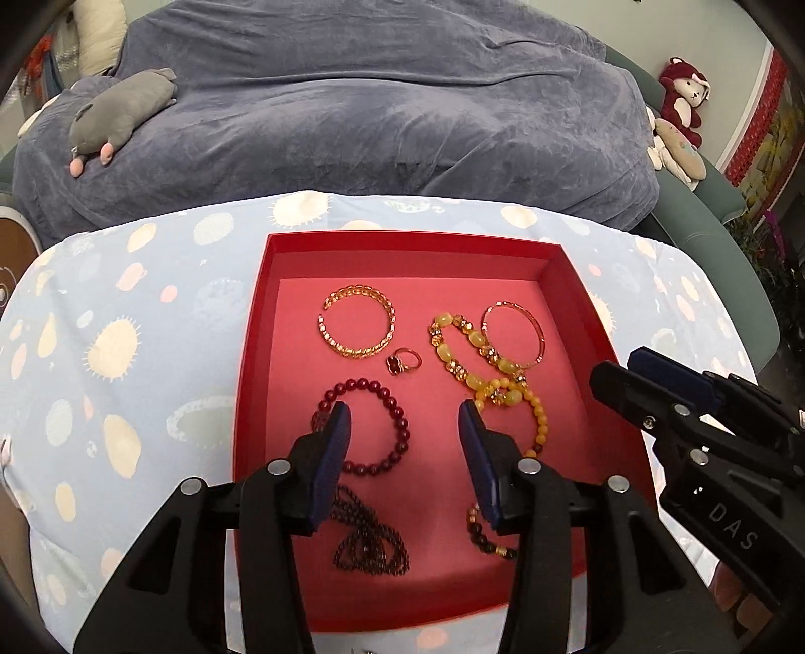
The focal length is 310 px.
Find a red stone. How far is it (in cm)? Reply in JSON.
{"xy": [403, 361], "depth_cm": 21.5}
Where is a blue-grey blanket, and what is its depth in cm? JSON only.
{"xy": [352, 111], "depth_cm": 58.5}
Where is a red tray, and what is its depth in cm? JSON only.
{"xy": [403, 239], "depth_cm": 22.3}
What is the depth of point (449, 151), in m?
0.647
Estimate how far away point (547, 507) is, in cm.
6.0
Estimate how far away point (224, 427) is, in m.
0.170
